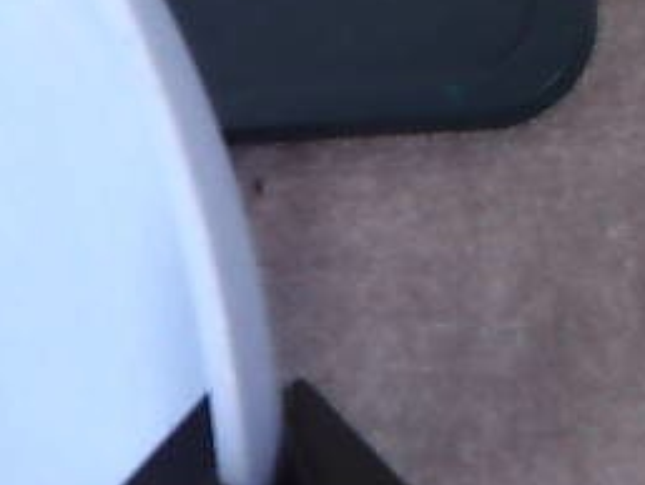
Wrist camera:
What's the z-distance of point x=573, y=300 from the camera (millimeters)? Answer in a sentence.
Answer:
Along the camera's viewing axis, point x=573, y=300 is 252 mm out.
Point x=126, y=64 is it farther from camera than point x=337, y=91?
Answer:
no
Find the depth of point x=84, y=287. Report lengths in millimeters. Answer in a sentence.
Answer:
Along the camera's viewing axis, point x=84, y=287 is 145 mm out.
Distance of point x=498, y=184 from camera < 370 mm?
Answer:
yes
please estimate depth for point x=227, y=265
Report lengths in millimeters. Answer in a sentence.
Answer:
The distance from the camera to point x=227, y=265 comes out to 98 mm.
Please report the distance between the lens and point x=460, y=162. Report lengths in millimeters. Answer in a sentence.
Answer:
Relative to the camera, point x=460, y=162 sits at a depth of 270 mm.
Checking: how far is point x=337, y=91 from point x=227, y=265 (millimeters)? Answer in a sentence.
Answer:
The distance from point x=337, y=91 to point x=227, y=265 is 188 mm.
